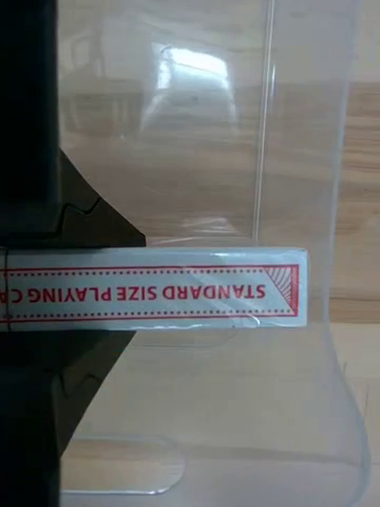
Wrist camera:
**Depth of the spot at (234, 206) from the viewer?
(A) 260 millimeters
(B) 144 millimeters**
B

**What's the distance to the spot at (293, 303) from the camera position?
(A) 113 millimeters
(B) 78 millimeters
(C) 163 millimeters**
B

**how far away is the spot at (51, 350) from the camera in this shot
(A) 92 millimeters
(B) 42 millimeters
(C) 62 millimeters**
C

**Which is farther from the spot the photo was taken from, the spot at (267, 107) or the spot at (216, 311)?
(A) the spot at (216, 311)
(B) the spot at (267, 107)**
B

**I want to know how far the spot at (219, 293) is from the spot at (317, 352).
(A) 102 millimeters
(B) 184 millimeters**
A

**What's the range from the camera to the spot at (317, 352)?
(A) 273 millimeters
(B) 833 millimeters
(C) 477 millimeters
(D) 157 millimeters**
D

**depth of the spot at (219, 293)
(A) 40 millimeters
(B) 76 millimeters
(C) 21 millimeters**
B

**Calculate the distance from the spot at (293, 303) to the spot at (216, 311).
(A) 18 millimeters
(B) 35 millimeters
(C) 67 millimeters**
A

